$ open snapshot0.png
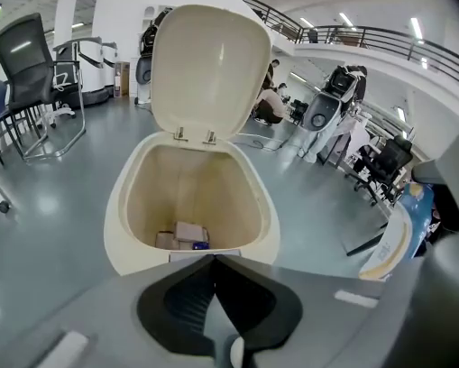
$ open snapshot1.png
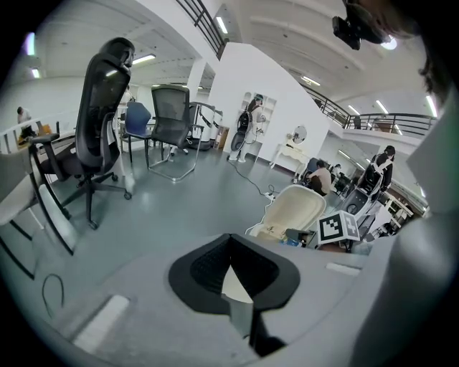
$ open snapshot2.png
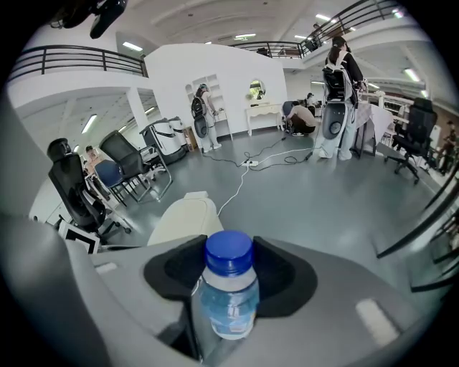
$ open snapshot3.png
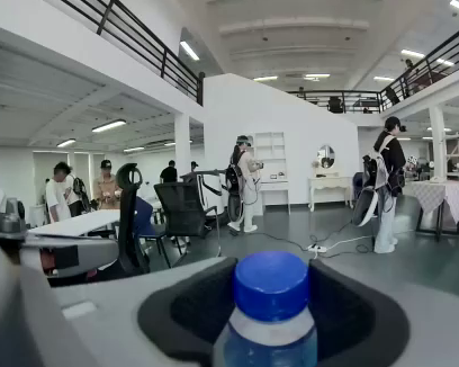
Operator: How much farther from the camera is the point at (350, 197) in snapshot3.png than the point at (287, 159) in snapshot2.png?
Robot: 192.2 cm.
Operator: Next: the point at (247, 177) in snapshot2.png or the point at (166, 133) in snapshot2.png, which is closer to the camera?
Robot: The point at (247, 177) in snapshot2.png.
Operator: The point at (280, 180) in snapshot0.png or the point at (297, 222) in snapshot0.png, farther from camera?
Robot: The point at (280, 180) in snapshot0.png.
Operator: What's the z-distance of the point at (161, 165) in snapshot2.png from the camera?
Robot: 220.9 cm.
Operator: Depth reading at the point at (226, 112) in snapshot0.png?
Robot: 27.0 cm.
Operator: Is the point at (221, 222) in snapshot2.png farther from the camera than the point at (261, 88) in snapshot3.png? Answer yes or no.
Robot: No.
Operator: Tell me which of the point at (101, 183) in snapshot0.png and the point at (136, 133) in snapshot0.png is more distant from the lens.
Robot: The point at (136, 133) in snapshot0.png.
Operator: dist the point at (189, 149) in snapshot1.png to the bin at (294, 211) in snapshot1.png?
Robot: 242.0 cm.
